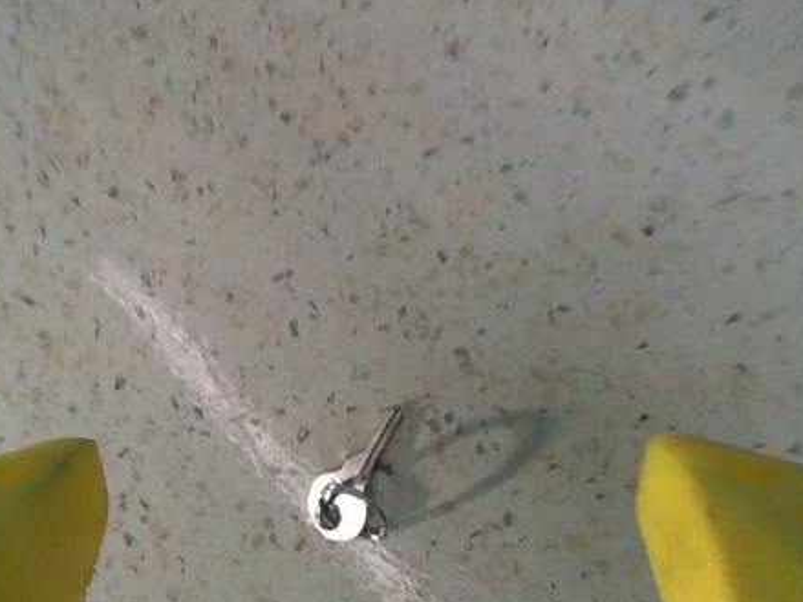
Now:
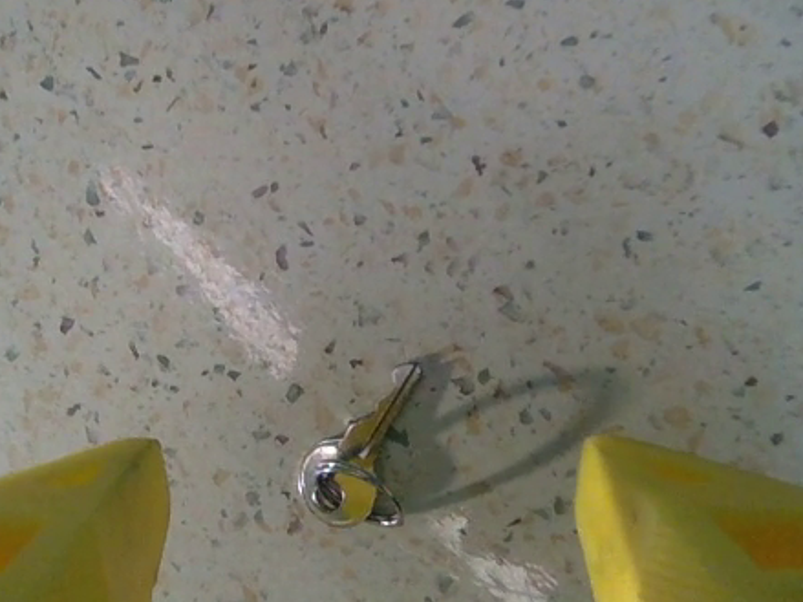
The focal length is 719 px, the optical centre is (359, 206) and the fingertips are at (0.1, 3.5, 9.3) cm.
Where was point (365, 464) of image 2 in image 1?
[360, 489]
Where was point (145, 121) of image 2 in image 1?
[189, 222]
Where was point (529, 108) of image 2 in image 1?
[478, 215]
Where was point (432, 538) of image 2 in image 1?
[410, 550]
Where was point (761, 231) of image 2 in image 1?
[646, 304]
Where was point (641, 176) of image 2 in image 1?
[560, 264]
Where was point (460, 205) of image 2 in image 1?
[428, 287]
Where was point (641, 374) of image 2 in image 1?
[564, 413]
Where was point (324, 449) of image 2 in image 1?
[326, 478]
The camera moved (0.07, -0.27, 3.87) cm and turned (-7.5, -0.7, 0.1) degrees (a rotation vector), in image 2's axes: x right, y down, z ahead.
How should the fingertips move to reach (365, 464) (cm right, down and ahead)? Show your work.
Match in image 1: (360, 489)
Lens distortion: small
With the camera's turn undone = (360, 489) rotated by (7.5, 0.7, -0.1) degrees = (369, 385)
Disparity in y = 385 − 464 = -79 px
Pixels from centre = 385 − 206 = 179 px
Depth = (focal length × move down − pixels from centre × move ahead) / disparity = (719 × (-0.27) − 179 × 3.87) / (-79) = (-194.13 − 692.73) / (-79) = -886.86 / (-79) = 11.2 cm
Right of the camera = (x − centre x) × depth / focal length = (365 − 359) × 11.2 / 719 = 0.1 cm
Down from the camera = (y − centre y) × depth / focal length = (464 − 206) × 11.2 / 719 = 4.0 cm
From the fingertips = (right, down, depth) − fingertips = (0.1, 4.0, 11.2) − (0.1, 3.5, 9.3) = (0.0, 0.5, 1.9) cm
Between the fingers? maybe
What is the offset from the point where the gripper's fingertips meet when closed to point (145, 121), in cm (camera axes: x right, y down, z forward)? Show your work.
Match in image 1: (189, 222)
Lens distortion: small
With the camera's turn undone = (189, 222) rotated by (7.5, 0.7, -0.1) degrees = (197, 128)
Disparity in x = 197 − 145 = 52 px
Pixels from centre = 197 − 359 = -162 px
Depth = (focal length × move right − pixels from centre × move ahead) / disparity = (719 × 0.07 − (-162) × 3.87) / 52 = (50.33 − (-626.94)) / 52 = 677.27 / 52 = 13.0 cm
Right of the camera = (x − centre x) × depth / focal length = (145 − 359) × 13.0 / 719 = -3.9 cm
Down from the camera = (y − centre y) × depth / focal length = (121 − 206) × 13.0 / 719 = -1.5 cm
From the fingertips = (right, down, depth) − fingertips = (-3.9, -1.5, 13.0) − (0.1, 3.5, 9.3) = (-4.0, -5.0, 3.7) cm
Between the fingers? no
